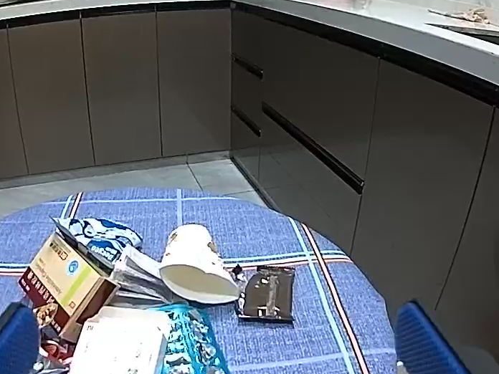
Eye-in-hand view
Would the nut box near (68, 279) need to be nudged right or left to be horizontally centred in the image? Return JSON.
Answer: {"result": "right"}
Is the dark wrapper too wide to go between the gripper's fingers at their full opening of 3 cm? Return JSON.
Answer: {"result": true}
Which direction, right or left, would a robot push the blue-white bag near (95, 237) to get it to the tipped paper cup? Return JSON.
Answer: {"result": "right"}
Is the blister pack on the right-hand or left-hand side of the nut box near (68, 279) in this picture? Return JSON.
Answer: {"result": "right"}
